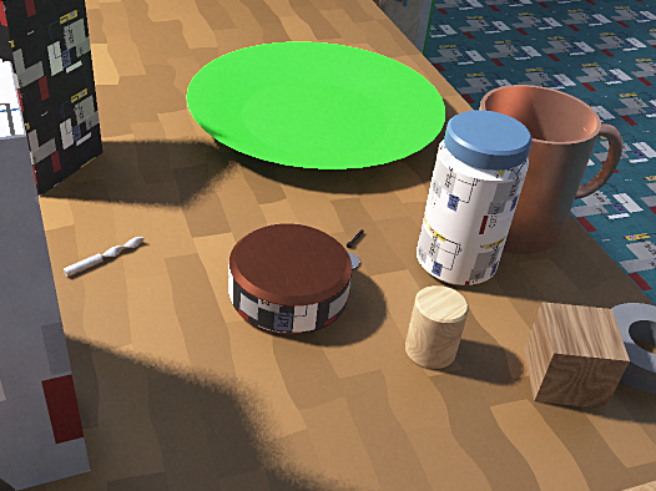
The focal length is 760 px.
Need depth of the can at (289, 278) from the camera. Use a full sentence. -> The estimated depth of the can at (289, 278) from the camera is 50.6 cm.
Need depth of the plate at (316, 105) from the camera. Use a full sentence. -> The estimated depth of the plate at (316, 105) from the camera is 75.4 cm.
Need depth of the spot at pixel (256, 322) from the camera. Use a full sentence. -> The estimated depth of the spot at pixel (256, 322) from the camera is 50.9 cm.
Need depth of the spot at pixel (10, 279) from the camera. Use a full sentence. -> The estimated depth of the spot at pixel (10, 279) from the camera is 31.8 cm.
